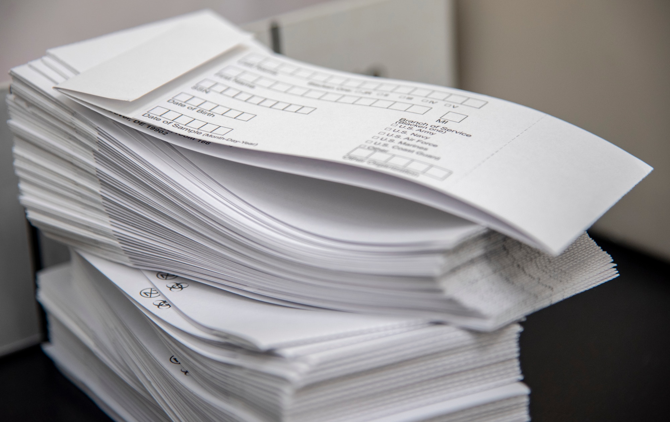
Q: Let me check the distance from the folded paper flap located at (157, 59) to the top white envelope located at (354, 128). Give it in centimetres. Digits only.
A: 7.5
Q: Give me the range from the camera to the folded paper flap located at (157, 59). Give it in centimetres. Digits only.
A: 27.0
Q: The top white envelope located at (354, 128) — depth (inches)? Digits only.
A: 9.3
